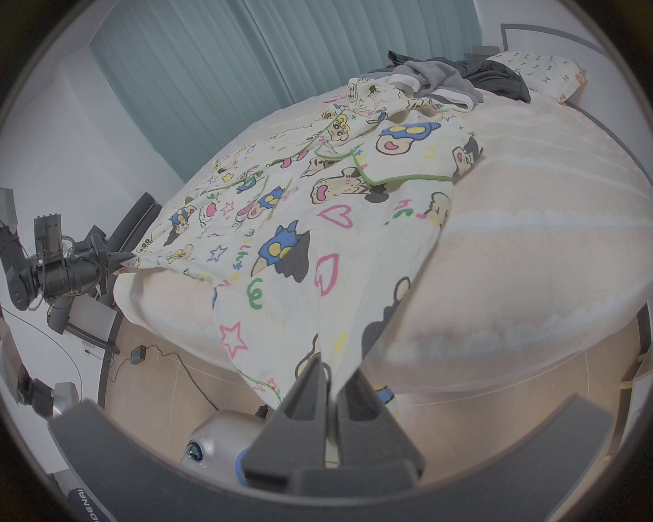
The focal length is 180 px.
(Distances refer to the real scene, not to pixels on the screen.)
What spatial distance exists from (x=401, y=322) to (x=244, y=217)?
18.7 cm

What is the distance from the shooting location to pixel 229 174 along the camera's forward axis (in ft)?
1.02

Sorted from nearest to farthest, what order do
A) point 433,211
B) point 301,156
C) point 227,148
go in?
1. point 433,211
2. point 301,156
3. point 227,148

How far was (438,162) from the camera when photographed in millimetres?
102

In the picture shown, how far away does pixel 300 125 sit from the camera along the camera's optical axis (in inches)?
15.75

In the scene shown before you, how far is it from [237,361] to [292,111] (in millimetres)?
993

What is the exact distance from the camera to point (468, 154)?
102 millimetres

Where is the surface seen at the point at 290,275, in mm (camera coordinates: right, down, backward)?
(-22, 9, -108)

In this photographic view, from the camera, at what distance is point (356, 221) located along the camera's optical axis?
0.11m

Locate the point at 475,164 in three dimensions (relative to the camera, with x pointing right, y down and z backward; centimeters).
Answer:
(13.1, -8.4, -11.1)

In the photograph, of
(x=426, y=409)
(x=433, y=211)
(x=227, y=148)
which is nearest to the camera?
(x=433, y=211)

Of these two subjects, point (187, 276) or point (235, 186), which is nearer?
point (187, 276)

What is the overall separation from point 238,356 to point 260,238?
0.09 metres

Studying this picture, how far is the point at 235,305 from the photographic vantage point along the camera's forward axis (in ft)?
0.36

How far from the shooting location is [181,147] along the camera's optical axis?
142.2 cm

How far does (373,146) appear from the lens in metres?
0.13

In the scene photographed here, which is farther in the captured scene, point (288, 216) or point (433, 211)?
point (288, 216)

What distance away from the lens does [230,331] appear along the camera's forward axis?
105 millimetres

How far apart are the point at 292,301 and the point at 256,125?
1.15 meters

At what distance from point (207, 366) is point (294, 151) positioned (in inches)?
32.96

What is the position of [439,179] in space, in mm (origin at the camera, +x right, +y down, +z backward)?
(78, -56, -101)

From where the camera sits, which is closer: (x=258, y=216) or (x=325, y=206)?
(x=325, y=206)

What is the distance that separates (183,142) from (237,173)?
6.988 feet
